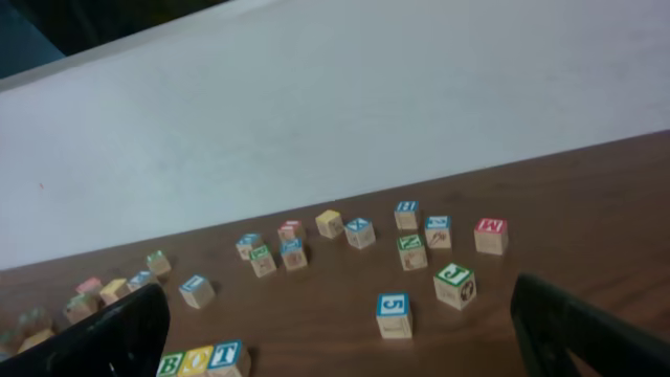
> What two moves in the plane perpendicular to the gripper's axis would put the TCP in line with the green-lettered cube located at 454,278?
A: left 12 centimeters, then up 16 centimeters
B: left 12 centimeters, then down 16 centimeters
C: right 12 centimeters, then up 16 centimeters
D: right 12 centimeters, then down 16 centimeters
D
